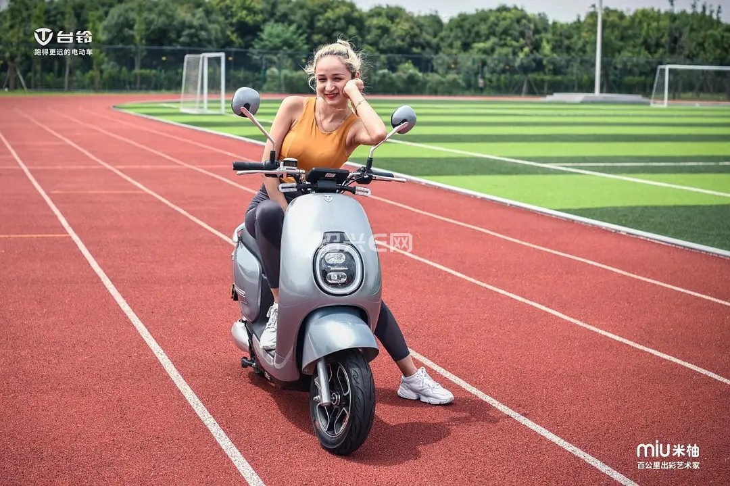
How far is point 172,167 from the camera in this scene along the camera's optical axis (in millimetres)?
17672

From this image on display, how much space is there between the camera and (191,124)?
30.4 m

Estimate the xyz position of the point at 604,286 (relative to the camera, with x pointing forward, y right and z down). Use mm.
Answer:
(8164, 1991, 359)

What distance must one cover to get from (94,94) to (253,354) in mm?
53837

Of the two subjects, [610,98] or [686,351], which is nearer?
[686,351]

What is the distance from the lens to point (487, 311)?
722 cm

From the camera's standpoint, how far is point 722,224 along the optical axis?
1152cm

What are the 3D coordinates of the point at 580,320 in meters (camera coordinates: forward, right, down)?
(7.02, 1.54, 0.56)

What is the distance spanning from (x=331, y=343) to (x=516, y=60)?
71613 millimetres

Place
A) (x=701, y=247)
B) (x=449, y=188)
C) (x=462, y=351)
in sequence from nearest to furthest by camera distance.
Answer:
(x=462, y=351) < (x=701, y=247) < (x=449, y=188)

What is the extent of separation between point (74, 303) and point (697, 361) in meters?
4.39

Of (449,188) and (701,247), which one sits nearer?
(701,247)

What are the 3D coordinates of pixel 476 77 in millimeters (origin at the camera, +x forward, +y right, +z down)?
(72438, 8246, -12207)

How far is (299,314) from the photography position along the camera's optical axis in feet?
14.8

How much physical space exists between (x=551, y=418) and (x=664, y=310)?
108 inches

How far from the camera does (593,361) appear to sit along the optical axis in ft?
19.7

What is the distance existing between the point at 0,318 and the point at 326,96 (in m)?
3.26

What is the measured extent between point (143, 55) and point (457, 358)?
59.0 metres

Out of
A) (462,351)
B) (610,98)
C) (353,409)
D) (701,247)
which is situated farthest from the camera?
(610,98)

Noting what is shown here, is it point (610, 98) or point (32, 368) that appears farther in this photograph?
point (610, 98)

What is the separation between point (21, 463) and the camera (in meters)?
4.31

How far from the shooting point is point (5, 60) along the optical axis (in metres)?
56.2

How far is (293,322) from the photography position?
178 inches
